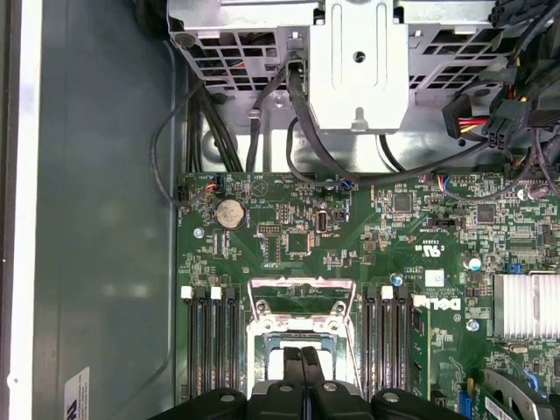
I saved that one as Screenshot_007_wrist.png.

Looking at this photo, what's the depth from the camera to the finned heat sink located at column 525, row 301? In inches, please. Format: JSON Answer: {"answer_in": 9.1}
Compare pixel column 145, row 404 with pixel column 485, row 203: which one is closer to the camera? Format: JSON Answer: {"answer": "pixel column 145, row 404"}
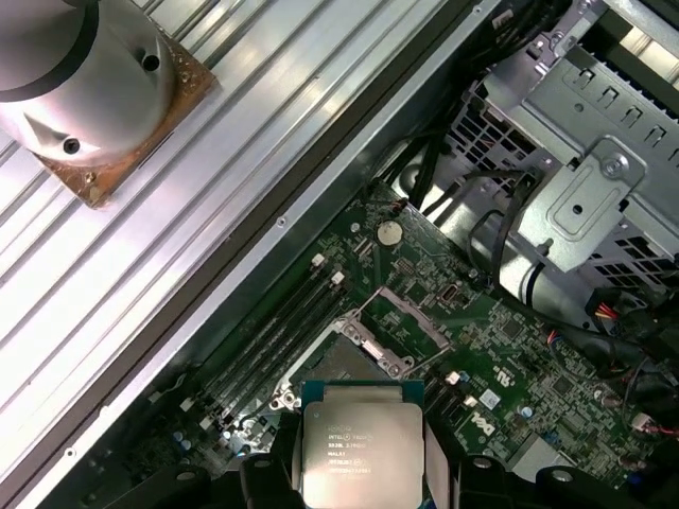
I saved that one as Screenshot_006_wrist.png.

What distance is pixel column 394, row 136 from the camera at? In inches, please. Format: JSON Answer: {"answer_in": 11.5}
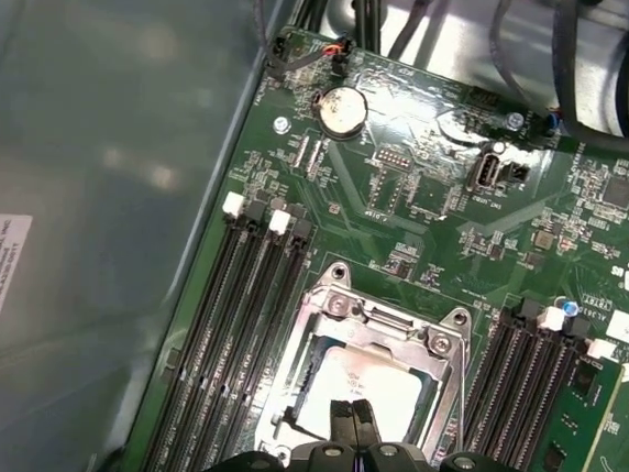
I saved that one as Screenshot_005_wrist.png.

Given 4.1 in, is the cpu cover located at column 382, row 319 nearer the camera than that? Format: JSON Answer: {"answer": false}
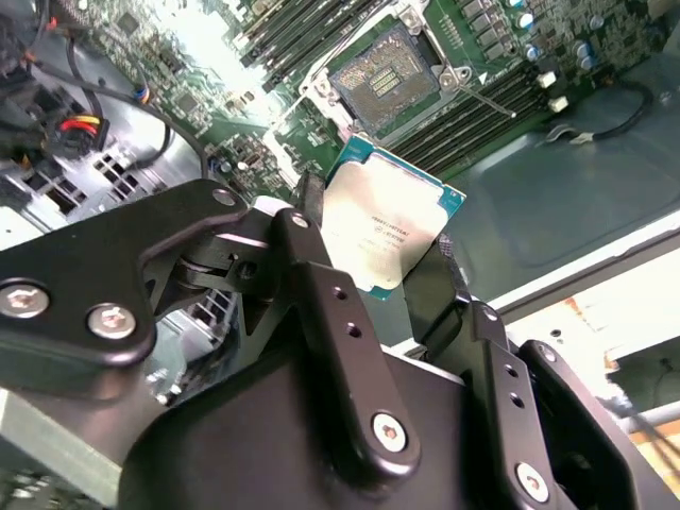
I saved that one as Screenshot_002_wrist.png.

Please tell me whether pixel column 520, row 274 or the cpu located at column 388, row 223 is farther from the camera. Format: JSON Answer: {"answer": "pixel column 520, row 274"}
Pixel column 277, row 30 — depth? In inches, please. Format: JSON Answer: {"answer_in": 10.7}
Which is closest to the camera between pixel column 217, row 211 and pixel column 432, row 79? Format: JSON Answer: {"answer": "pixel column 217, row 211"}
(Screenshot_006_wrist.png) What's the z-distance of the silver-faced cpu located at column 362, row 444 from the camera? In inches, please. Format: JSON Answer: {"answer_in": 5.7}
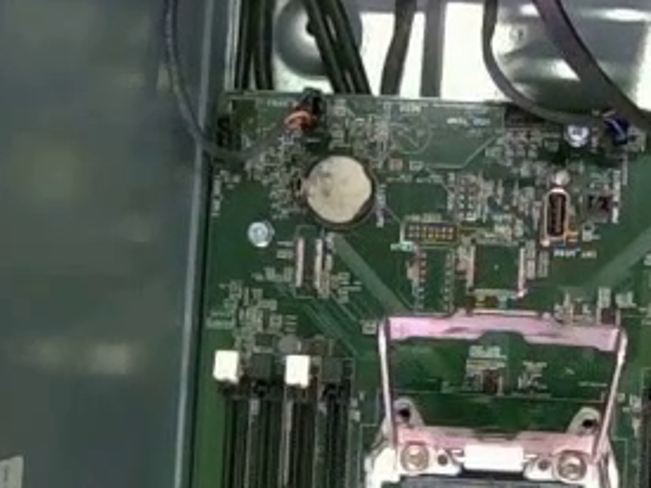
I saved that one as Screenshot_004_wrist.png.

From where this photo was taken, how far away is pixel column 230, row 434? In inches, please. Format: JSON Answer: {"answer_in": 11.2}
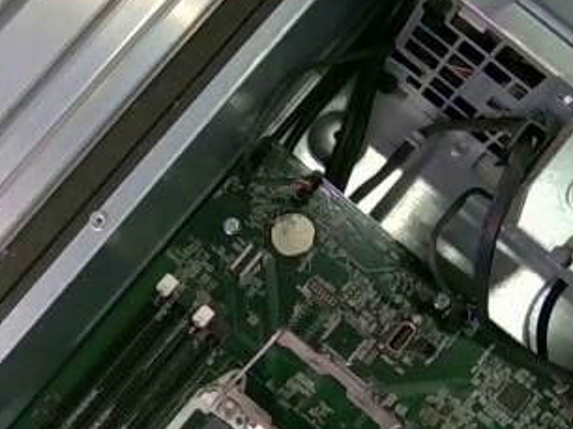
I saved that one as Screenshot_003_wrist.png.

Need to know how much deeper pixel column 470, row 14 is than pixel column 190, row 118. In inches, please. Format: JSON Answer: {"answer_in": 3.6}
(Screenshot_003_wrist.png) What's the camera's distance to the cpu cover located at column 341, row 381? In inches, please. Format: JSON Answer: {"answer_in": 13.0}
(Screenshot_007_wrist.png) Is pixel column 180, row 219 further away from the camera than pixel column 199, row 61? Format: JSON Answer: {"answer": true}
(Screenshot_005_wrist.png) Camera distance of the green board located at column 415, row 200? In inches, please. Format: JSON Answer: {"answer_in": 7.4}
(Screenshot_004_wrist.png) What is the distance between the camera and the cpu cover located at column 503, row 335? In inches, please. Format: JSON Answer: {"answer_in": 10.9}
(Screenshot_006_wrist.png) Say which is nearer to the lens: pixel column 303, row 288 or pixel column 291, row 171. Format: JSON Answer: {"answer": "pixel column 291, row 171"}
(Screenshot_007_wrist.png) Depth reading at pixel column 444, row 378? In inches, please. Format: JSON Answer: {"answer_in": 9.5}
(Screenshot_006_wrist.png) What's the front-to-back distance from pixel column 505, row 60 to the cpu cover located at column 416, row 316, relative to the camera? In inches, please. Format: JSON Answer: {"answer_in": 2.6}
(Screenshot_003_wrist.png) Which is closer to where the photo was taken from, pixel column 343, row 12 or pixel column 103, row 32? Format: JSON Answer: {"answer": "pixel column 343, row 12"}
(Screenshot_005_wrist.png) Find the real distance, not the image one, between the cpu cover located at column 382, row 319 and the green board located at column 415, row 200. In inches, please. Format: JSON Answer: {"answer_in": 2.1}
